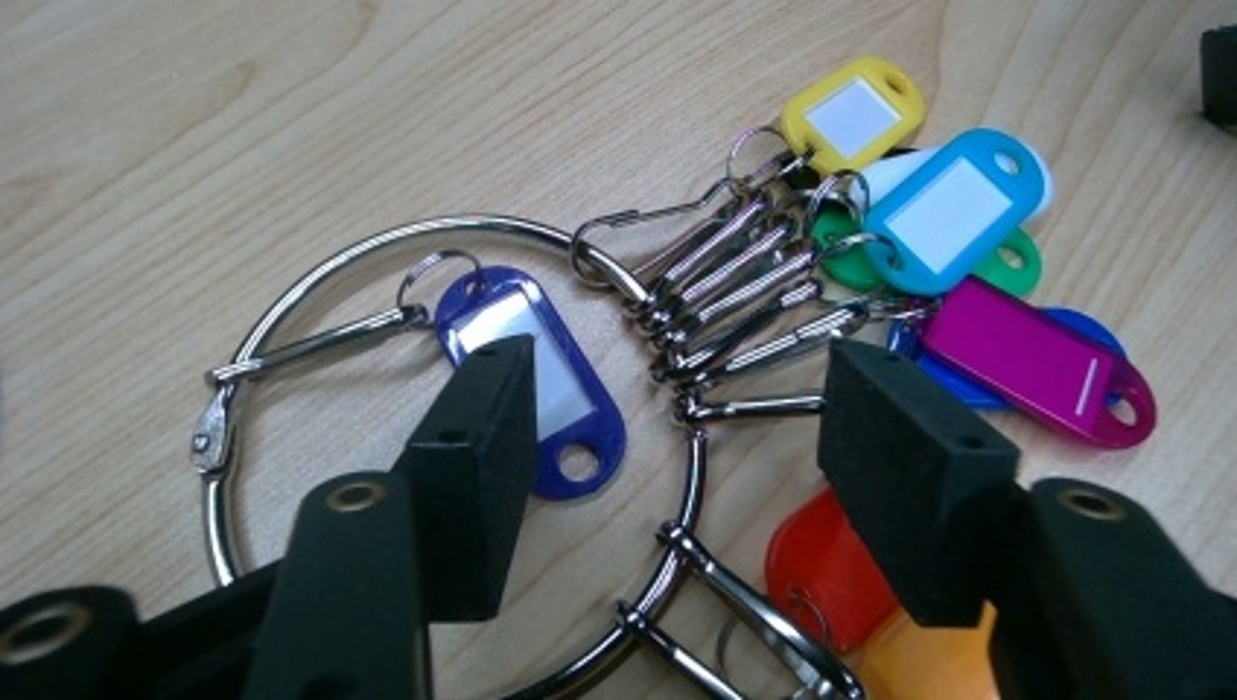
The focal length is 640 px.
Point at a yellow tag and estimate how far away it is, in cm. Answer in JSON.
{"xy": [856, 112], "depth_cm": 13.9}
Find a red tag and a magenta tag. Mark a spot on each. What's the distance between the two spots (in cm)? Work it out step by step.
Red tag: at (830, 590), depth ≈ 9.6 cm
Magenta tag: at (1054, 371), depth ≈ 11.4 cm
Gap across the image ≈ 5.7 cm
Depth gap = 11.4 - 9.6 = 1.8 cm
Distance = sqrt(gap across the image^2 + depth gap^2) = sqrt(5.7^2 + 1.8^2) = 6.0 cm
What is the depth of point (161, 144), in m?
0.136
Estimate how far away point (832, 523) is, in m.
0.100
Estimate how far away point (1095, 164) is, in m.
0.146
